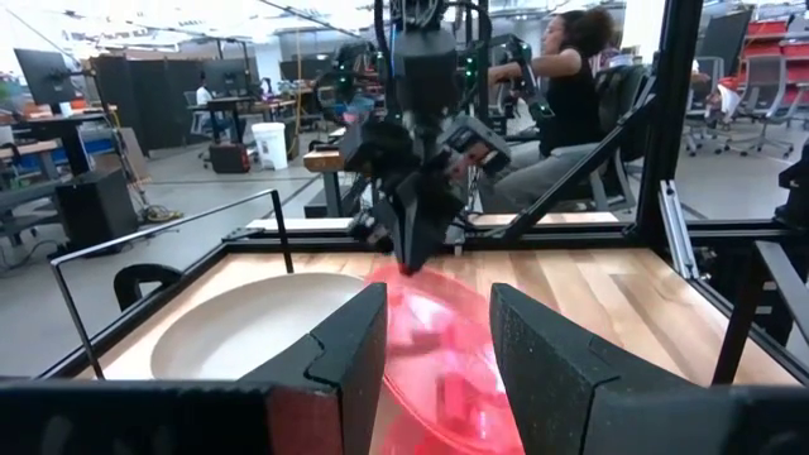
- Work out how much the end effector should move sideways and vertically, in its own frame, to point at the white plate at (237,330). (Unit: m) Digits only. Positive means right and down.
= (-0.176, 0.171)
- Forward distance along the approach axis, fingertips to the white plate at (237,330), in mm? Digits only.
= 242
